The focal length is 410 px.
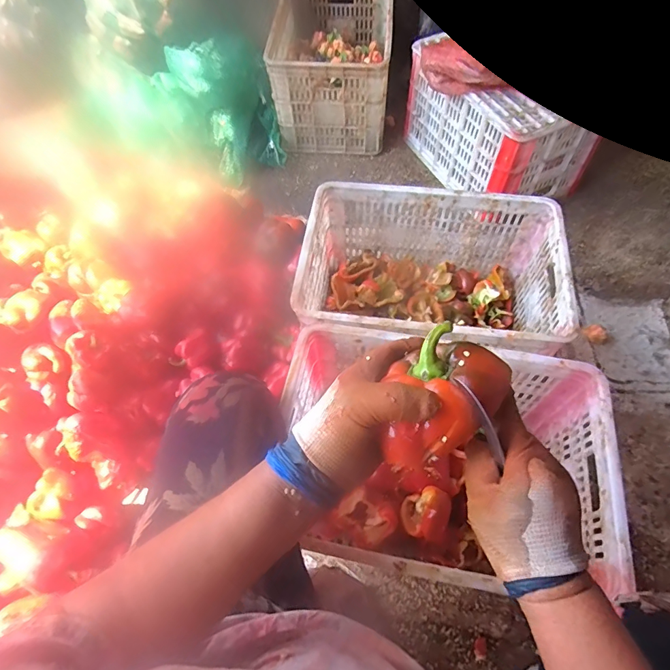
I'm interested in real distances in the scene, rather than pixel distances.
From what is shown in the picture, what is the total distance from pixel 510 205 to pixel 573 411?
17.56 inches

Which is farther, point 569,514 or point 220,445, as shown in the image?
point 220,445

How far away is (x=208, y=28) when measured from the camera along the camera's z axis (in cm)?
140.6

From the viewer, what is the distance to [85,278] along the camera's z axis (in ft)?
3.471

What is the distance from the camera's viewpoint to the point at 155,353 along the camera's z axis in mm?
914

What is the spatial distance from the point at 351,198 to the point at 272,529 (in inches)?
30.52

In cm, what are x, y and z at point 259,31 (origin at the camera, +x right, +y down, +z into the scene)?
(-25.0, -101.9, 143.0)

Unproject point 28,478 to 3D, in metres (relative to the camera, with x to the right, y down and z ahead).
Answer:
(-0.583, 0.275, 0.803)

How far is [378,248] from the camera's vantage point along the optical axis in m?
1.066

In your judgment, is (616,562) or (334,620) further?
(616,562)

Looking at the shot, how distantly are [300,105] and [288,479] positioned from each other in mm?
1262

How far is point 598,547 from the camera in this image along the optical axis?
0.580 m

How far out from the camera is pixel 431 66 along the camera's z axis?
1098mm

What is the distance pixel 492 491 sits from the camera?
0.984 ft

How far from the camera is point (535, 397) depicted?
77.5 cm

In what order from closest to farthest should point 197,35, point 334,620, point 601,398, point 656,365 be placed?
1. point 334,620
2. point 601,398
3. point 656,365
4. point 197,35

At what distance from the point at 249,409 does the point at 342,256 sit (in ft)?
2.355

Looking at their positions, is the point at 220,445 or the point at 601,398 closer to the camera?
the point at 220,445

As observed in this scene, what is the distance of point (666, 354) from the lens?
978mm

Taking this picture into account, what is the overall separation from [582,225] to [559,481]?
1.146m

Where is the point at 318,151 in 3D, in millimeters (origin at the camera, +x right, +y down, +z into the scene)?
(-51, -612, 1406)

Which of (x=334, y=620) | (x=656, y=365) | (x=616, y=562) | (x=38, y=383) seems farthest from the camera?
(x=656, y=365)

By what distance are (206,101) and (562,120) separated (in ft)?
3.298
